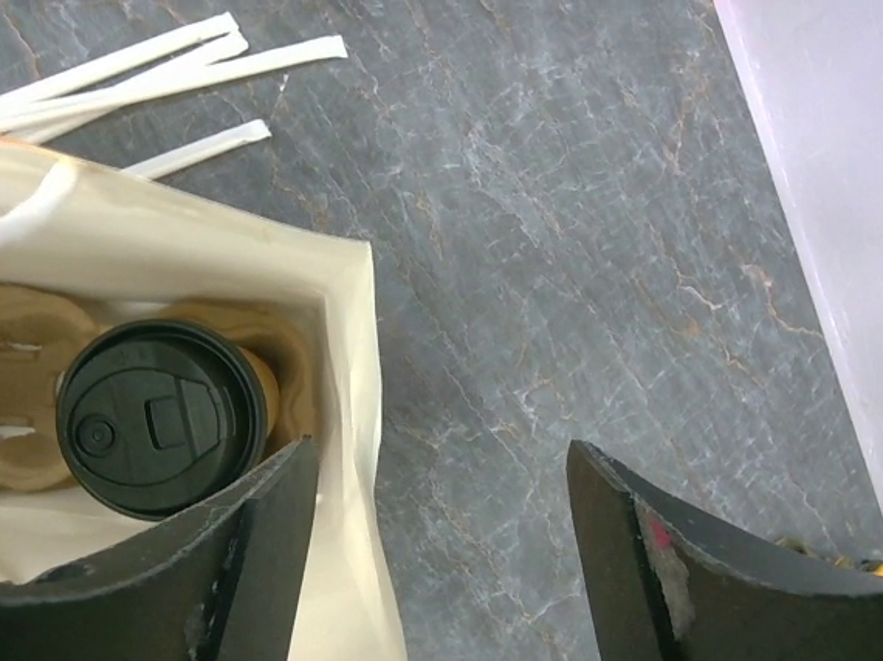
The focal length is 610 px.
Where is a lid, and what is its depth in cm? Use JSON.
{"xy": [161, 410], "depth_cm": 24.8}
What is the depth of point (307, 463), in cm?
13.9
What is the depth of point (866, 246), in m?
0.498
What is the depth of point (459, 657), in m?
0.416
